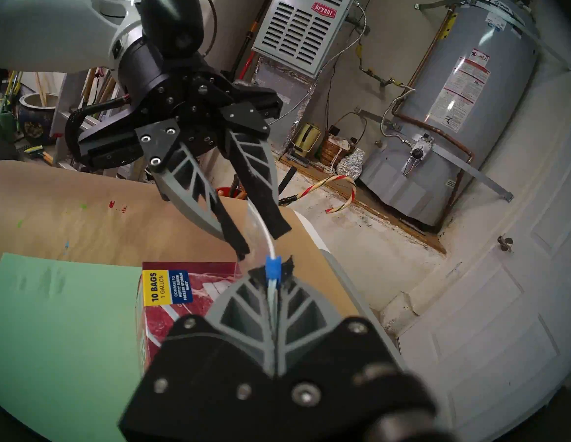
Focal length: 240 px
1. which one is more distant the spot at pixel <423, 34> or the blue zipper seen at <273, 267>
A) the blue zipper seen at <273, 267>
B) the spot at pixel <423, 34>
B
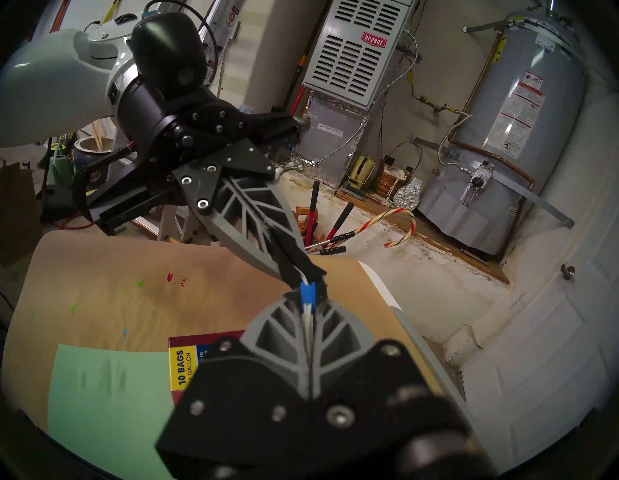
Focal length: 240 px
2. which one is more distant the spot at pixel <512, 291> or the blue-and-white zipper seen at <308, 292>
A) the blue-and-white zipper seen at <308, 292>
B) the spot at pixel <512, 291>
B
